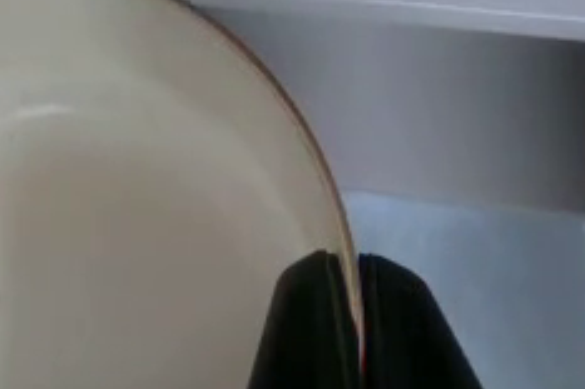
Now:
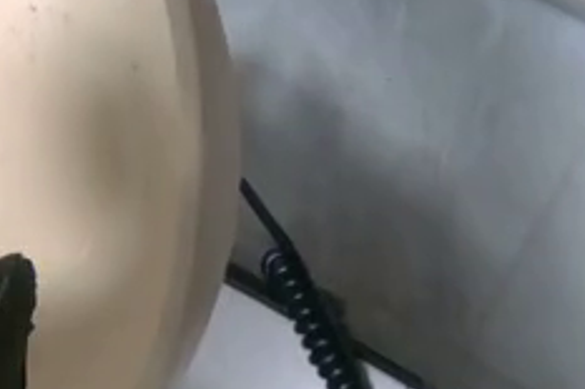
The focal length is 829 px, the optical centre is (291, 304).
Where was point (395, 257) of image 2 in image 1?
out of view
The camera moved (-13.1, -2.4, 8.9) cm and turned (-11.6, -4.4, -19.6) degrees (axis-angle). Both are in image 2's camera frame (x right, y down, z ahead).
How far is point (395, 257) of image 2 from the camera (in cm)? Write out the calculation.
Match in image 1: out of view, so can't triangulate
Depth ≈ 66.5 cm
